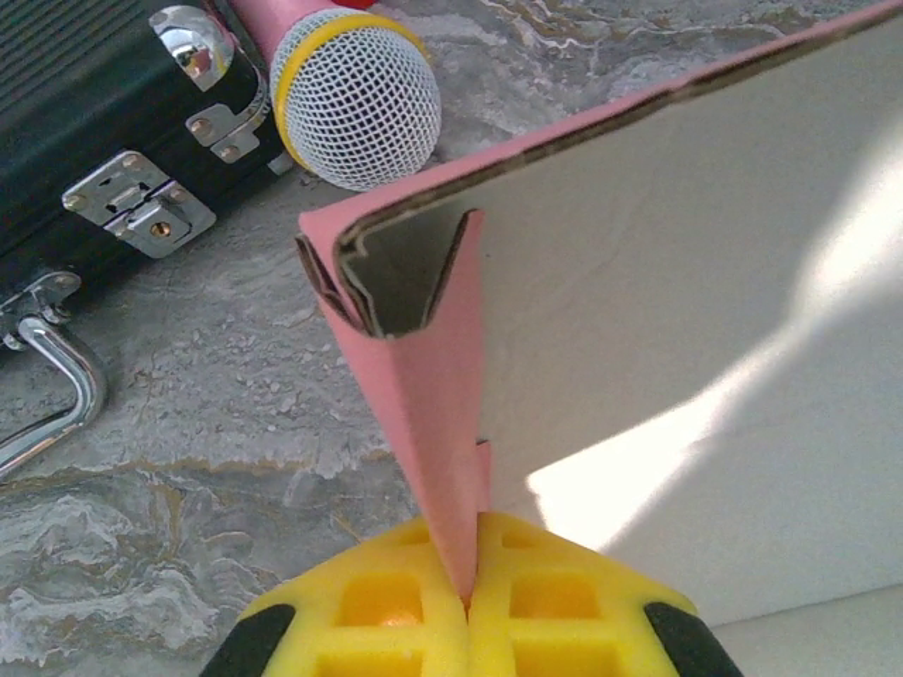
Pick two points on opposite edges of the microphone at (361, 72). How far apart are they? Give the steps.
Physical span ≈ 4.9 cm
Edge pixels: (275, 105), (425, 49)
Span in the image = √((425 - 275)² + (105 - 49)²) = 160 px
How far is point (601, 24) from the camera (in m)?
0.196
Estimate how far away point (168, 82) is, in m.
0.149
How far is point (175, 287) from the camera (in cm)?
20.2
